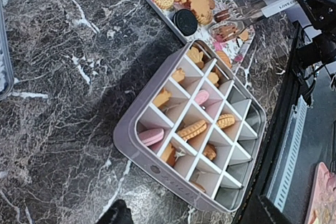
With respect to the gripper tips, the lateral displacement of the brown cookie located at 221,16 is 64 mm right.
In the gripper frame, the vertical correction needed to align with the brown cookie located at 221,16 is 11 mm up.
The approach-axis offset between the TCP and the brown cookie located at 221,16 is 405 mm.
